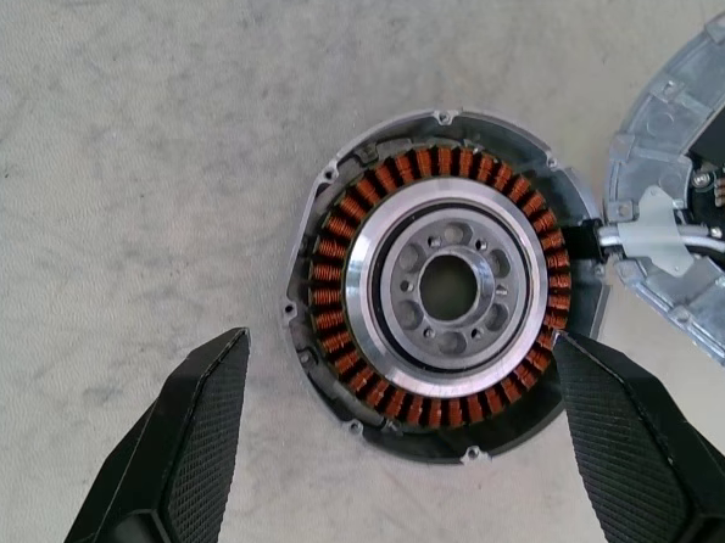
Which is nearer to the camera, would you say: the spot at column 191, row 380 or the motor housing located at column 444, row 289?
Looks like the spot at column 191, row 380.

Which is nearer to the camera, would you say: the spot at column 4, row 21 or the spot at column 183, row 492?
Looks like the spot at column 183, row 492.

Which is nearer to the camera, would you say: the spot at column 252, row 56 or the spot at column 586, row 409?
Looks like the spot at column 586, row 409.

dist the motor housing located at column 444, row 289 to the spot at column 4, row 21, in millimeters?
I'd say 125 mm.

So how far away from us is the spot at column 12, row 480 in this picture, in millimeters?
The camera is 109 mm from the spot at column 12, row 480.

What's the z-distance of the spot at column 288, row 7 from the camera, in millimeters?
It's about 127 mm away.

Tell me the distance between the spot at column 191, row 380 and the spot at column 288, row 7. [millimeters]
I get 102 mm.

